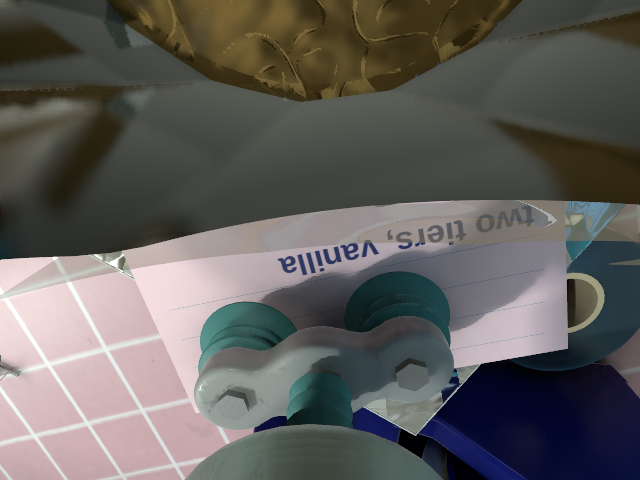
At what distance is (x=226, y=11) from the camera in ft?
0.381

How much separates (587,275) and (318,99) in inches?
6.09

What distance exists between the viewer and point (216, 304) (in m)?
0.127

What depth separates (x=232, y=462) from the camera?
6.0 cm

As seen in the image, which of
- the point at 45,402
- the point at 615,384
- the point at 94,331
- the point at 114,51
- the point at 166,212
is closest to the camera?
the point at 166,212

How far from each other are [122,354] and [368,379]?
19.7 centimetres

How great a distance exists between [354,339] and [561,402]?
0.511 ft

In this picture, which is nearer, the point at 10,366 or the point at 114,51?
the point at 114,51

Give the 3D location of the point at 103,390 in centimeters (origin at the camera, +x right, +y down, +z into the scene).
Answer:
(-13.7, 9.5, 25.8)

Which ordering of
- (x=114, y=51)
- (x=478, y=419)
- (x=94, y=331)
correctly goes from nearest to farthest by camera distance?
(x=114, y=51) < (x=478, y=419) < (x=94, y=331)

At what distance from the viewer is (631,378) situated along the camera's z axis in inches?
9.58

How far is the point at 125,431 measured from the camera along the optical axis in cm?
27.1

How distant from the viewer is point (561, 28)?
0.073 meters

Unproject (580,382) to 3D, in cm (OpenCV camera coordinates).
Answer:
(13.9, 7.6, 21.8)

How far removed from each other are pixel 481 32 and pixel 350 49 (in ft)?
0.123

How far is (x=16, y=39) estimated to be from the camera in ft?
0.194

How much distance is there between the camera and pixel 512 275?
121 millimetres

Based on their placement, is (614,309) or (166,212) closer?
(166,212)

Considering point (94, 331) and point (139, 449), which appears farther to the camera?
point (139, 449)

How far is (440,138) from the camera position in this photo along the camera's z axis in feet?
0.114

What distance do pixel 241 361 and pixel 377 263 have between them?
4.7 centimetres

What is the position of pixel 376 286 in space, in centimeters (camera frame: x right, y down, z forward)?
(1.7, 1.4, 12.2)

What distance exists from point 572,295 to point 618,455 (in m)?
0.075
